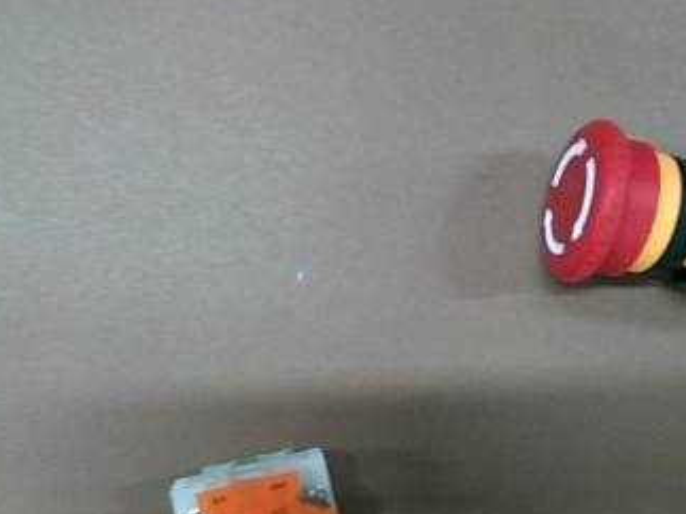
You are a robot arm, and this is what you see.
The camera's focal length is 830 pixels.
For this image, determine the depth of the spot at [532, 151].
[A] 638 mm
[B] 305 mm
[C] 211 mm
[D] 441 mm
[C]

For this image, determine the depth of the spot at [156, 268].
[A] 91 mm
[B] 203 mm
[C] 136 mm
[B]

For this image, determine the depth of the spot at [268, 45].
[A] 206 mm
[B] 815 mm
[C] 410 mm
[A]

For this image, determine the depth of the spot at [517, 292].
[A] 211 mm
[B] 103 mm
[A]

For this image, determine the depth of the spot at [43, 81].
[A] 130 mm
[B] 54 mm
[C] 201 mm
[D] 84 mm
[C]

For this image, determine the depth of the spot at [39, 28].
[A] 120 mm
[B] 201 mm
[B]

